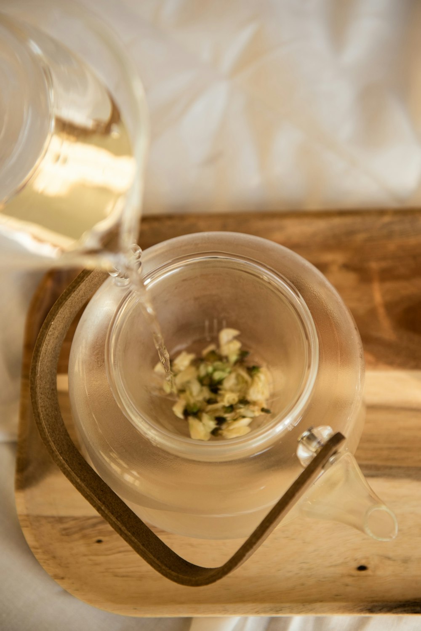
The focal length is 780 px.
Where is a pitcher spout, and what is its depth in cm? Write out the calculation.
Pixel: (346, 496)
Opposite edges: (298, 449), (389, 540)
Apparent size = √((389 − 298)² + (540 − 449)²) = 129 px
Actual size ≈ 5.4 cm
Distance = focal length × actual size / apparent size = 780 × 5.4 / 129 = 32.7 cm
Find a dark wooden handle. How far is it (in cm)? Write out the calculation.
Pixel: (98, 485)
Opposite edges: (33, 355), (237, 566)
Apparent size = √((237 − 33)² + (566 − 355)²) = 293 px
Actual size ≈ 12.6 cm
Distance = focal length × actual size / apparent size = 780 × 12.6 / 293 = 33.5 cm
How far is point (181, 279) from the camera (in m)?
0.381
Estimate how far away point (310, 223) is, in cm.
47.5
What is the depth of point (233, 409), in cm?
38.3
